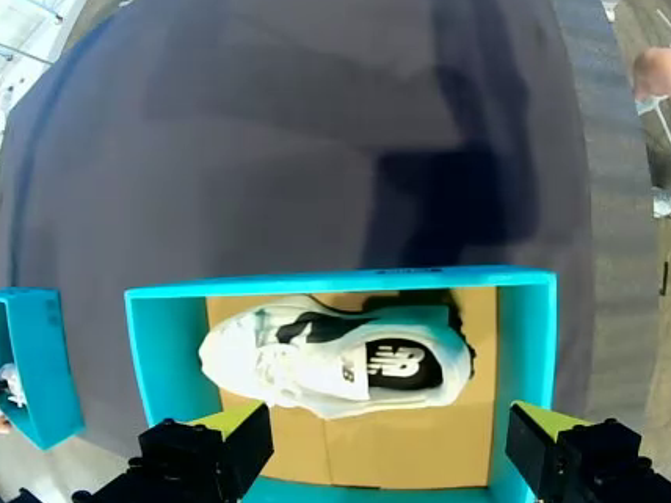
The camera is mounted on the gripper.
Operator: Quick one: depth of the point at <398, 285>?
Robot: 21.9 centimeters
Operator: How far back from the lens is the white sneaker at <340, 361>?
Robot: 26.8 centimeters
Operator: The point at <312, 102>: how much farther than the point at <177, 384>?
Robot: 5.4 centimeters
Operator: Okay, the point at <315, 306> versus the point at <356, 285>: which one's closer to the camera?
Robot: The point at <356, 285>
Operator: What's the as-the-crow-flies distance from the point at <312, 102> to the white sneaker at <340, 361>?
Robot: 30.1 centimeters
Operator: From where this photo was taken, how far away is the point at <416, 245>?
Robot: 35.2 centimeters
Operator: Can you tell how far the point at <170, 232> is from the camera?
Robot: 42.5 centimeters
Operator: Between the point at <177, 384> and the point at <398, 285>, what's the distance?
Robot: 28.2 centimeters
